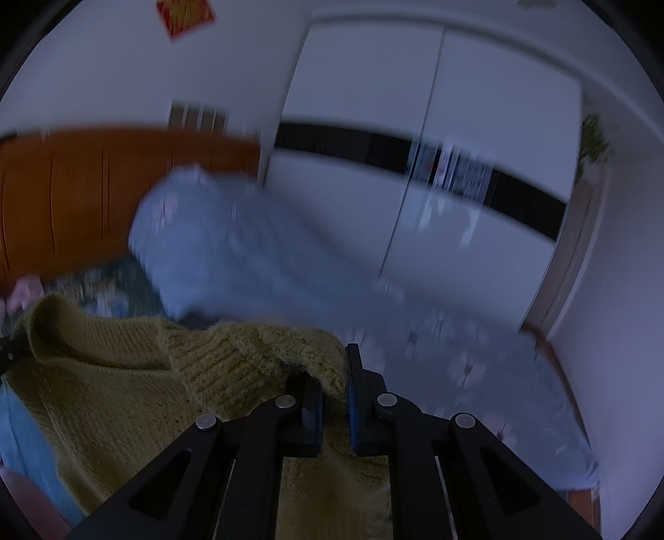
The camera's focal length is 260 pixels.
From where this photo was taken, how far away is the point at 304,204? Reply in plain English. The distance between the lens and the point at 304,204 is 1.70 m.
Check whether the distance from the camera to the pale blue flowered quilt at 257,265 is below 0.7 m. nope
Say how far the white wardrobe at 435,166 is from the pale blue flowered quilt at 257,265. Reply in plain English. The white wardrobe at 435,166 and the pale blue flowered quilt at 257,265 sit about 1.13 m from each other.
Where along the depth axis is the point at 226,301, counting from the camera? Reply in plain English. The point at 226,301 has a depth from the camera of 0.75 m.
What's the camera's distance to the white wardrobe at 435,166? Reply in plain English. From the viewpoint of this photo, the white wardrobe at 435,166 is 1.29 m away.
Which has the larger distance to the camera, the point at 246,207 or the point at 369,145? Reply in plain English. When the point at 246,207 and the point at 369,145 are compared by camera distance, the farther is the point at 369,145.
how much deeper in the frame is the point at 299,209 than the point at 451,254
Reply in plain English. The distance from the camera to the point at 299,209 exceeds that to the point at 451,254 by 0.33 m.
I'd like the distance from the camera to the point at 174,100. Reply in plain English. Looking through the camera, the point at 174,100 is about 0.90 m away.
